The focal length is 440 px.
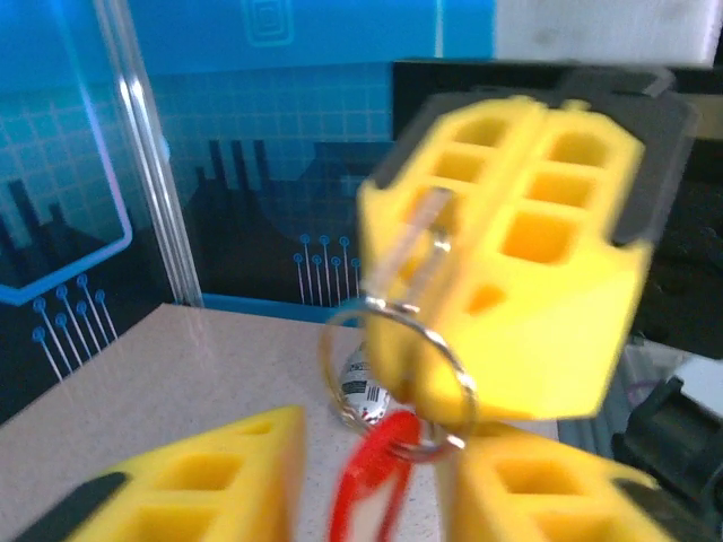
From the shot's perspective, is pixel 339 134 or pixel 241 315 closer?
pixel 339 134

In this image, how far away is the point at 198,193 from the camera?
0.797 meters

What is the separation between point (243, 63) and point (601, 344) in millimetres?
713

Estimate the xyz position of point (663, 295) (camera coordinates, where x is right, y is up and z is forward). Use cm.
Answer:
(7.8, -0.6, 11.2)

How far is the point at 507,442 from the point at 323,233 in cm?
69.2

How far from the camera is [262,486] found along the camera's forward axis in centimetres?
6.2

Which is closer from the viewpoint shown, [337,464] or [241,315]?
[337,464]

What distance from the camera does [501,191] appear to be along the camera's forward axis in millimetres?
76

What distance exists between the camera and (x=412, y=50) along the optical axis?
0.585 metres

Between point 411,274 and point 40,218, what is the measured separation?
71.8 cm

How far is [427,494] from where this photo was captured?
45.6cm

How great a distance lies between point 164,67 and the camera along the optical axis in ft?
2.309

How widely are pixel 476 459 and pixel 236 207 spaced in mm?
769

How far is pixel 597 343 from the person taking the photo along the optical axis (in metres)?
0.065

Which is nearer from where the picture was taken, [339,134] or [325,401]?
[325,401]

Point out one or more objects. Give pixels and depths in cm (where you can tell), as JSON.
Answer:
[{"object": "small printed label", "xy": [363, 390], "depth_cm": 55.0}, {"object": "keyring", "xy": [399, 379]}, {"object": "red tag", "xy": [367, 484]}]

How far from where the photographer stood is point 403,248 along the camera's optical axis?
6.9 cm

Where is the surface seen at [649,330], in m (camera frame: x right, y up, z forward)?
(0.078, -0.016, 0.118)
